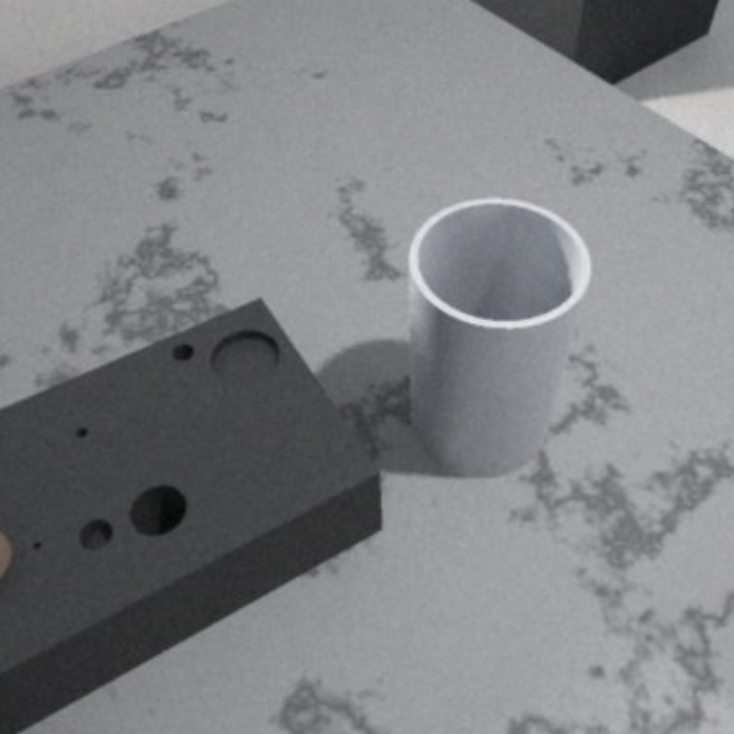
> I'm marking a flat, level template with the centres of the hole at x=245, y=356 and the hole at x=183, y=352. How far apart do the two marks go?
3.6 cm
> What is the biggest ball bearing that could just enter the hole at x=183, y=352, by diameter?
1.2 cm
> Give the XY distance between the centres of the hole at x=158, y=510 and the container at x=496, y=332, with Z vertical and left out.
19.7 cm
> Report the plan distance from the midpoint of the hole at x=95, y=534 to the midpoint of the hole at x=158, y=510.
3.1 cm
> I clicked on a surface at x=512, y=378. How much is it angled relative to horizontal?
90°
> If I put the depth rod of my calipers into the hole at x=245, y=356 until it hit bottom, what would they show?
0.8 cm
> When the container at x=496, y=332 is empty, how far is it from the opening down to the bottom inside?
14.1 cm
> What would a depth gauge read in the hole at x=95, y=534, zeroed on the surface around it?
1.2 cm
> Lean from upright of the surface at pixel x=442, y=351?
0°
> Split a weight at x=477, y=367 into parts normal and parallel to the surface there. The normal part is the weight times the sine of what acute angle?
0°
